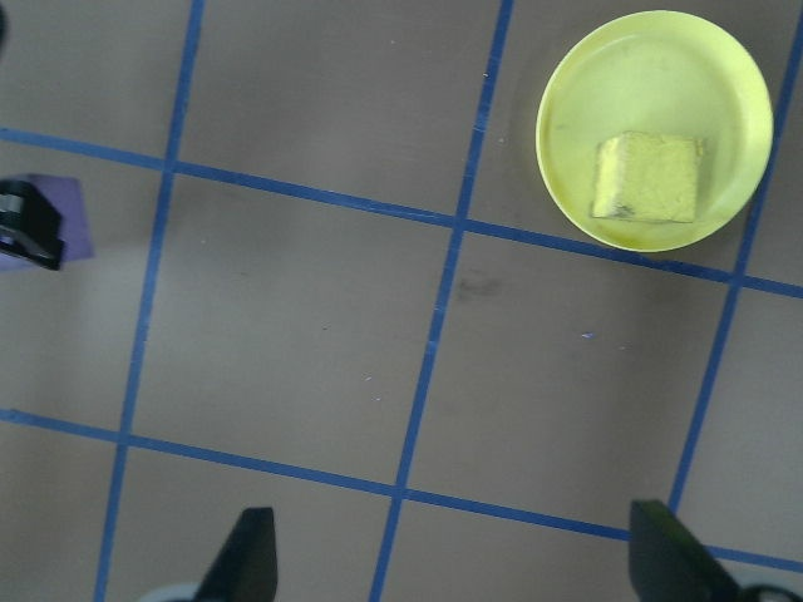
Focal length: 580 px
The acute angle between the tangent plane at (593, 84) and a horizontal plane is 2°.
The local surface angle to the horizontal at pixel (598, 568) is 0°.
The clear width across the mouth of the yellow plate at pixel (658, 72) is 17 cm.
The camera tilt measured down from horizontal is 83°.
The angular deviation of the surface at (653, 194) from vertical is 88°.
